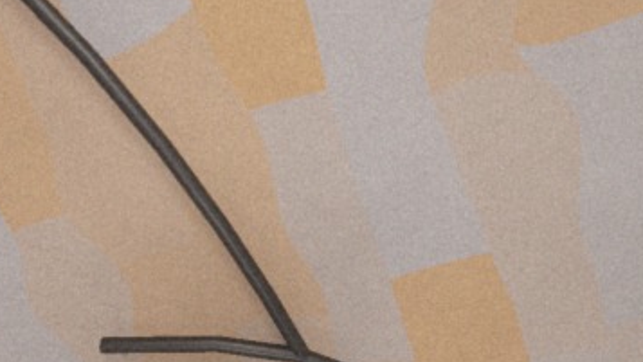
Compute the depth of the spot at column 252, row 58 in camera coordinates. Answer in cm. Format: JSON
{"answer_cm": 16.0}
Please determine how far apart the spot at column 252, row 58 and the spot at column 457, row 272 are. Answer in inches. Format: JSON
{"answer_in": 4.3}
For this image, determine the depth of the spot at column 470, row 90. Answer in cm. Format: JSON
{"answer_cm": 16.9}
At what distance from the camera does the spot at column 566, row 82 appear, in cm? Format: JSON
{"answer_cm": 17.1}
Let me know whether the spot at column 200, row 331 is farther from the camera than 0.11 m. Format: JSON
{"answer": true}
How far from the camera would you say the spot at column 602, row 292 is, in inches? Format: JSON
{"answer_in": 7.6}
